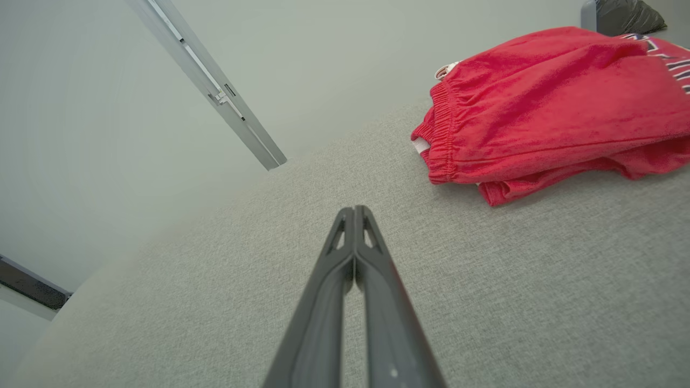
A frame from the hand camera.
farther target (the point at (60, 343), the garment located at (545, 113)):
point at (60, 343)
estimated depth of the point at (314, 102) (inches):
29.1
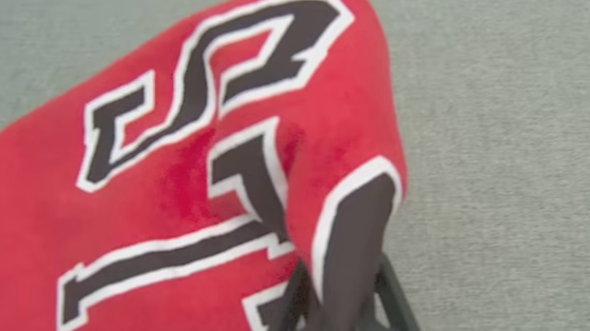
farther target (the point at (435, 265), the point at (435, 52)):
point at (435, 52)
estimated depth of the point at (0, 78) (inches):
9.2
